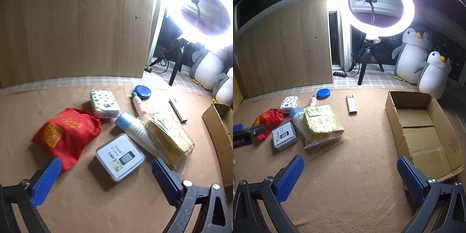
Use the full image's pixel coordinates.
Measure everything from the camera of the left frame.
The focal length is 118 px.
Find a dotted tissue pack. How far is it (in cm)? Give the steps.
Location: (104, 103)
Endpoints: (91, 104), (117, 103)
Size in the image = sqrt((117 - 91)**2 + (104 - 103)**2) = 26 px
Physical size ~ 5.6 cm
Distance = focal length * physical size / size in the image = 118 * 5.6 / 26 = 25.4 cm
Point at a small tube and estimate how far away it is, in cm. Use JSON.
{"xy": [138, 104], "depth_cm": 27.8}
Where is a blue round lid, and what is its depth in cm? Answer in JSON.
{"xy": [142, 91], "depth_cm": 31.2}
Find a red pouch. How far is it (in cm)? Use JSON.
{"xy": [67, 134], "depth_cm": 19.2}
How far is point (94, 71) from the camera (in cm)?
35.2
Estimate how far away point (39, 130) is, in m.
0.204
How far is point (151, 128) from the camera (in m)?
0.214
